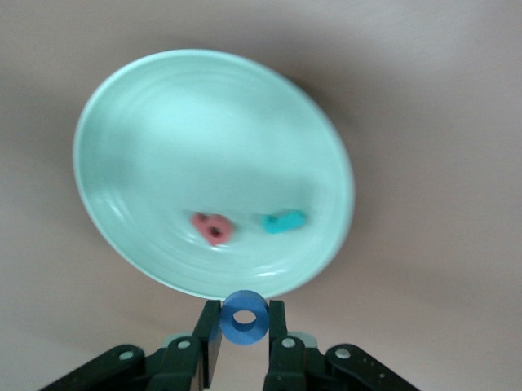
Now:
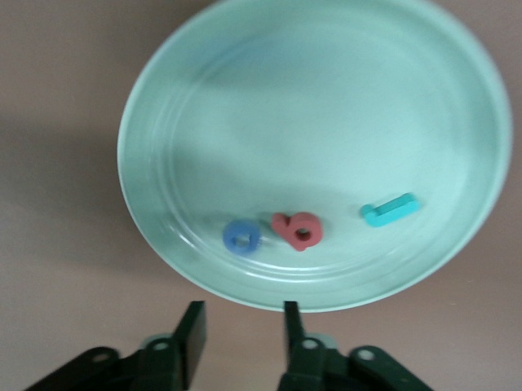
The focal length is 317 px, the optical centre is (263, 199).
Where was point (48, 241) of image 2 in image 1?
[19, 210]
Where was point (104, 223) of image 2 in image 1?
[65, 202]
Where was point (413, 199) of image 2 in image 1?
[299, 214]
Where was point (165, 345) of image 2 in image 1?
on the gripper
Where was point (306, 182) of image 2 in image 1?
[218, 190]
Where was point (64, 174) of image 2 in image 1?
[39, 158]
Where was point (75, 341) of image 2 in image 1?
[29, 305]
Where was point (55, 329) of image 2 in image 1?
[13, 291]
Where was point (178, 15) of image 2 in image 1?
[131, 58]
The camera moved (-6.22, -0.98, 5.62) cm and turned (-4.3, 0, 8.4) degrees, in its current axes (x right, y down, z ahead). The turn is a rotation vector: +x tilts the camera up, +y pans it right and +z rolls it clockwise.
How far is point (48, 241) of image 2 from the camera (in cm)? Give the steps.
Match in image 1: (19, 210)
Lens distortion: small
With the camera's turn undone = (19, 210) rotated by (4.3, 0, -8.4) degrees = (22, 222)
Parallax in x = 22 − 48 = -26 px
Pixels from centre = 22 − 263 = -241 px
Depth = (focal length × move right − pixels from centre × move ahead) / parallax = (317 × (-6.22) − (-241) × 5.62) / (-26) = (-1971.74 − (-1354.42)) / (-26) = -617.32 / (-26) = 23.7 cm
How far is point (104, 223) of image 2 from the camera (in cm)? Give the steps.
Match in image 1: (65, 202)
Lens distortion: small
With the camera's turn undone = (65, 202) rotated by (4.3, 0, -8.4) degrees = (66, 207)
Parallax in x = 66 − 104 = -38 px
Pixels from centre = 66 − 263 = -197 px
Depth = (focal length × move right − pixels from centre × move ahead) / parallax = (317 × (-6.22) − (-197) × 5.62) / (-38) = (-1971.74 − (-1107.14)) / (-38) = -864.6 / (-38) = 22.8 cm
